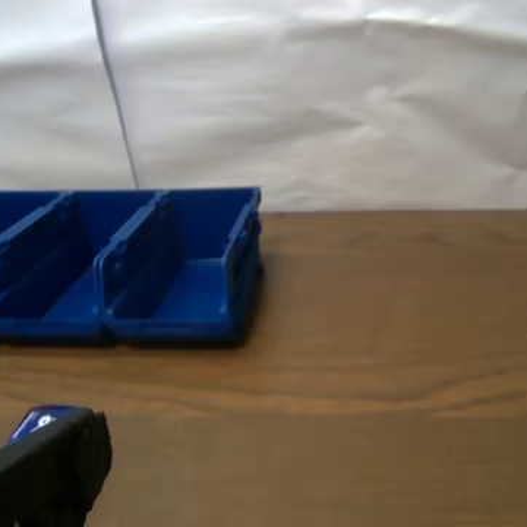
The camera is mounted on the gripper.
Which direction and how far sideways to align the fingertips with the blue tray at (98,265)?
Answer:
0.180 metres left
Estimate the distance from the camera to the blue tray at (98,265).
Answer:
0.354 metres
